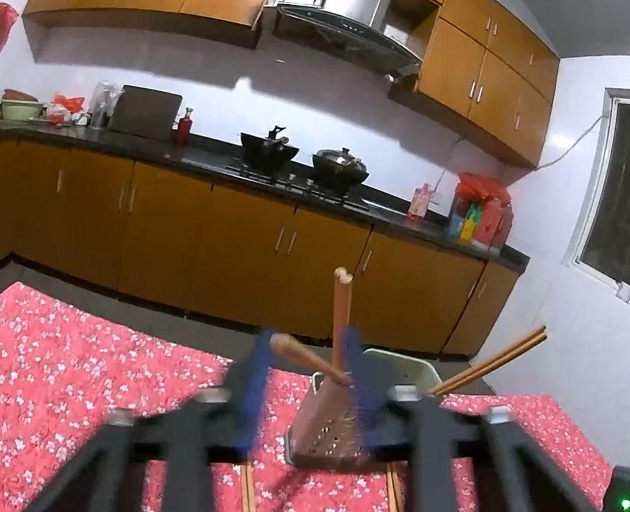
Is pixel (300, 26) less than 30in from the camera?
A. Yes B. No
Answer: B
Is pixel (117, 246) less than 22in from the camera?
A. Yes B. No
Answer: B
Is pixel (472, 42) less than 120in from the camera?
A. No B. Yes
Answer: B
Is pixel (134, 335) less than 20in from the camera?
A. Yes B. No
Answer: A
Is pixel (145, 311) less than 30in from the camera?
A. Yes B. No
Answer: B
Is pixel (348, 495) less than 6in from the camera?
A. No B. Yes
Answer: A
